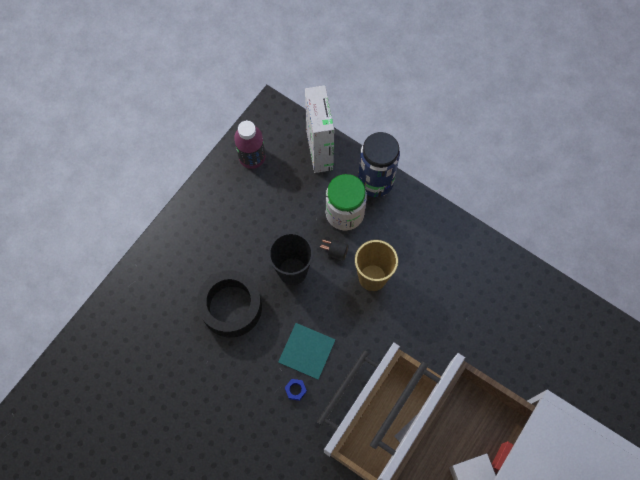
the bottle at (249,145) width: 0.05 meters
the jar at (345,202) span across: 0.07 meters
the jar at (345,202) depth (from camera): 1.35 meters
